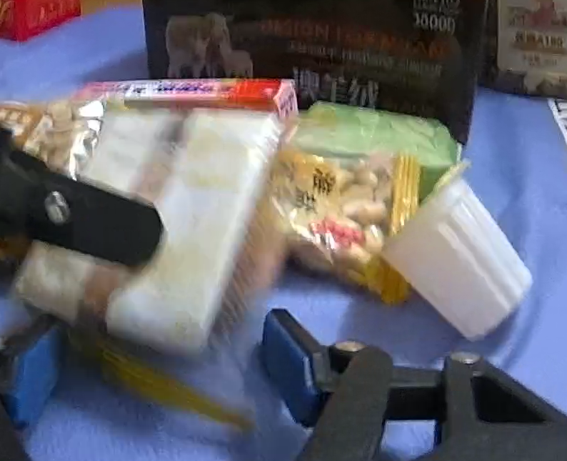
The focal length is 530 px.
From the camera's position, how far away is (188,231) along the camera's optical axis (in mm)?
128

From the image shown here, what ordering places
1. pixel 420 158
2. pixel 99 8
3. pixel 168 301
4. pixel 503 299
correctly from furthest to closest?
pixel 99 8, pixel 420 158, pixel 503 299, pixel 168 301

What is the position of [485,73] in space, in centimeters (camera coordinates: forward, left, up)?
(35.0, -14.9, 10.7)

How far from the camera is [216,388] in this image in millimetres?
144

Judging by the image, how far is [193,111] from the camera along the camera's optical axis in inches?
6.36

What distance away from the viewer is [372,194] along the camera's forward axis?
0.642 feet

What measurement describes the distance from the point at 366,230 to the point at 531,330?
68 millimetres

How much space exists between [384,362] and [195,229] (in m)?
0.057

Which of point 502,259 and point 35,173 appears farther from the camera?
point 502,259

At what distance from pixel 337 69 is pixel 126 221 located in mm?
189

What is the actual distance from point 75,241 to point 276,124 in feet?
0.214

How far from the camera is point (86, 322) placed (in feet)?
0.428

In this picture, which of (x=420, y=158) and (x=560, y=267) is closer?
(x=560, y=267)

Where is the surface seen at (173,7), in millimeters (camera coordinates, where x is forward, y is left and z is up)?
(285, 60, 130)

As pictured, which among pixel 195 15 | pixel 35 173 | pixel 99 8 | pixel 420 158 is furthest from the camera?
pixel 99 8

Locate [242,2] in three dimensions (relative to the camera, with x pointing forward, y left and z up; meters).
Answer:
(0.269, 0.018, 0.123)

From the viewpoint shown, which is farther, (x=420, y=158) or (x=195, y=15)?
(x=195, y=15)

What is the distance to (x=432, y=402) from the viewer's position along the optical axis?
9.4 centimetres

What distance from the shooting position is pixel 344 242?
179mm

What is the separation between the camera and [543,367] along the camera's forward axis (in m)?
0.151

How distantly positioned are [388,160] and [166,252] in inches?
4.52

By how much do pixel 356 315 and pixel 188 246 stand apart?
70mm

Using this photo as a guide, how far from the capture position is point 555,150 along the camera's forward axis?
25.5cm
